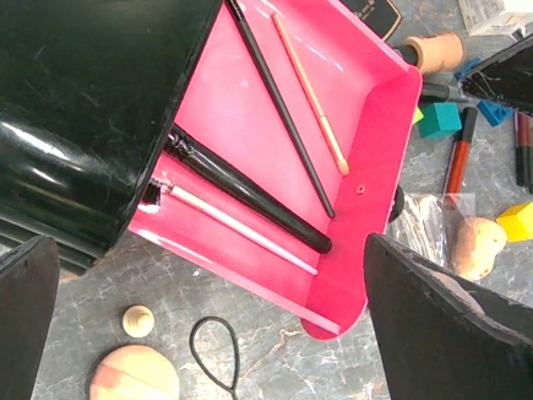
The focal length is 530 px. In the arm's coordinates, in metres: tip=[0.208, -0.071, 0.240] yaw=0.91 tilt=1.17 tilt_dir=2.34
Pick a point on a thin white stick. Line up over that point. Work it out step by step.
Thin white stick: pixel (183, 196)
Spot straight below the gripper: (108, 294)
Offset right in the picture ≈ 0.019 m
Offset up in the picture ≈ 0.040 m
Picture right, in the arm's axes = (cos(yaw), sin(yaw)) = (cos(0.91), sin(0.91)) = (0.614, 0.790)
Picture up, in the arm's axes = (-sin(yaw), cos(yaw)) = (-0.790, 0.614)
Move = offset right · picture right + offset up · picture up = 0.019 · (0.614, 0.790) + 0.040 · (-0.790, 0.614) = (-0.020, 0.040) m
New position = tip + move = (0.208, -0.071) + (-0.020, 0.040) = (0.188, -0.031) m
Distance to move = √((-0.020)² + 0.040²) = 0.045 m
Lined up before the move (within 0.02 m)? 0.045 ≥ 0.02, so no
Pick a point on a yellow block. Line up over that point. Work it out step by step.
Yellow block: pixel (522, 221)
Spot straight below the gripper: (108, 294)
Offset right in the picture ≈ 0.355 m
Offset up in the picture ≈ 0.065 m
Picture right, in the arm's axes = (cos(yaw), sin(yaw)) = (cos(0.91), sin(0.91)) = (0.614, 0.790)
Picture up, in the arm's axes = (-sin(yaw), cos(yaw)) = (-0.790, 0.614)
Move = offset right · picture right + offset up · picture up = 0.355 · (0.614, 0.790) + 0.065 · (-0.790, 0.614) = (0.167, 0.320) m
New position = tip + move = (0.208, -0.071) + (0.167, 0.320) = (0.375, 0.249) m
Distance to move = √(0.167² + 0.320²) = 0.361 m
Lined up before the move (within 0.02 m)? 0.361 ≥ 0.02, so no
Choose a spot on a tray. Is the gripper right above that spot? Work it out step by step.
Tray: pixel (368, 84)
Spot straight below the gripper: (108, 294)
Offset right in the picture ≈ 0.148 m
Offset up in the picture ≈ 0.129 m
Picture right, in the arm's axes = (cos(yaw), sin(yaw)) = (cos(0.91), sin(0.91)) = (0.614, 0.790)
Picture up, in the arm's axes = (-sin(yaw), cos(yaw)) = (-0.790, 0.614)
Move = offset right · picture right + offset up · picture up = 0.148 · (0.614, 0.790) + 0.129 · (-0.790, 0.614) = (-0.011, 0.196) m
New position = tip + move = (0.208, -0.071) + (-0.011, 0.196) = (0.197, 0.125) m
Distance to move = √((-0.011)² + 0.196²) = 0.196 m
Lined up (within 0.02 m)? 0.196 ≥ 0.02, so no
